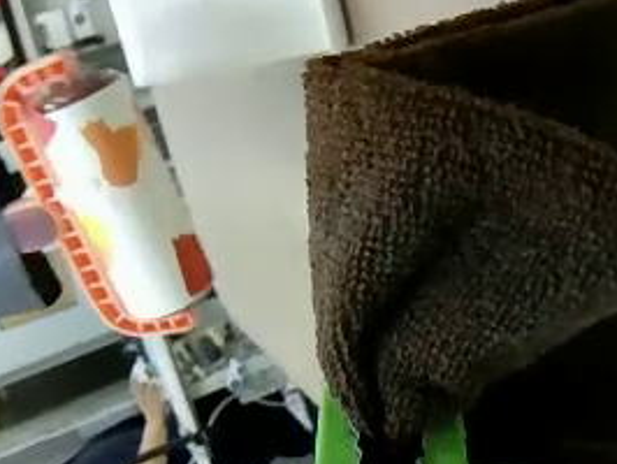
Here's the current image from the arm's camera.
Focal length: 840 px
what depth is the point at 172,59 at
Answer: I'd estimate 0.416 m.
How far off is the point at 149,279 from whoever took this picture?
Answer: It's roughly 0.364 m from the lens.
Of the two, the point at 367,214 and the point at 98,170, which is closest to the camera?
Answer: The point at 367,214 is closer.
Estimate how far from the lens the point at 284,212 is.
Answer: I'd estimate 0.591 m.
